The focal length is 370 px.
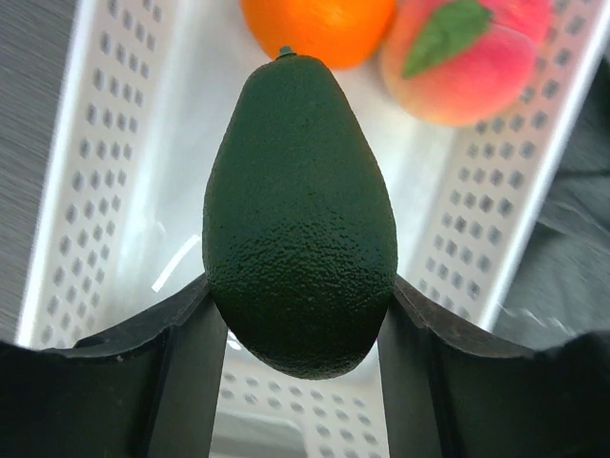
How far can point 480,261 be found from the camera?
198mm

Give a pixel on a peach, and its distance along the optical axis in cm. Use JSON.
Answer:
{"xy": [477, 72], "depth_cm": 17.0}

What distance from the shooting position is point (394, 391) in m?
0.106

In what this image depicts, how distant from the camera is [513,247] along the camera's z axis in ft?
0.592

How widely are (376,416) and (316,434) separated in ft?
0.155

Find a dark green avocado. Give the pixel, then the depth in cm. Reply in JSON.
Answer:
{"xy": [298, 191], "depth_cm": 9.6}

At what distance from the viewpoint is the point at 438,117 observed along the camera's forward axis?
196 mm

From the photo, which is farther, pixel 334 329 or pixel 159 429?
pixel 334 329

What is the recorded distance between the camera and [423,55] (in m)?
0.171

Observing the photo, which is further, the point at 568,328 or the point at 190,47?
the point at 568,328

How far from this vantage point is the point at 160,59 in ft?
0.702

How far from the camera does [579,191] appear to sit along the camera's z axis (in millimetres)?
243

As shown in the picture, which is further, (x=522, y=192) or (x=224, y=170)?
(x=522, y=192)

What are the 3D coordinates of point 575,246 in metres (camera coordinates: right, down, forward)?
(0.167, 0.010, 0.229)

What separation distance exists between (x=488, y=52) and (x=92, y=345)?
0.609 ft

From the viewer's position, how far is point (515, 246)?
0.180 metres

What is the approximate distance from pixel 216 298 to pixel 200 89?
160 millimetres

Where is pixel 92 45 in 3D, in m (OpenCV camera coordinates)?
(-0.087, -0.076, 0.151)

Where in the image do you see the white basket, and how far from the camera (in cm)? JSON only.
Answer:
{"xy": [86, 191], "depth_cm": 17.7}

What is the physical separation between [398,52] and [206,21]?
116 mm
